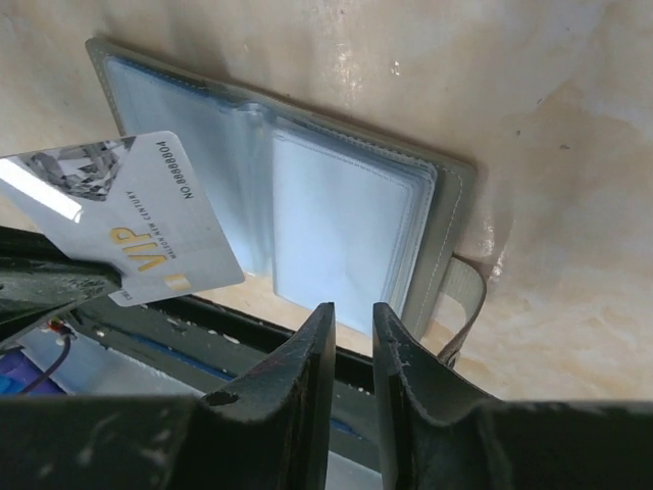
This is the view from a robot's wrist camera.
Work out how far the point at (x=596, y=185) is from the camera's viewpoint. about 11.6 cm
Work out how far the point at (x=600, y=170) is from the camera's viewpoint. about 11.3 cm
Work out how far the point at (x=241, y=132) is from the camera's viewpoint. about 16.6 cm
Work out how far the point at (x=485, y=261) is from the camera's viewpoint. about 15.5 cm
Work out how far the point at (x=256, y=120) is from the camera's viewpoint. about 15.9 cm
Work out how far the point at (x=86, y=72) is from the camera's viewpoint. about 20.2 cm
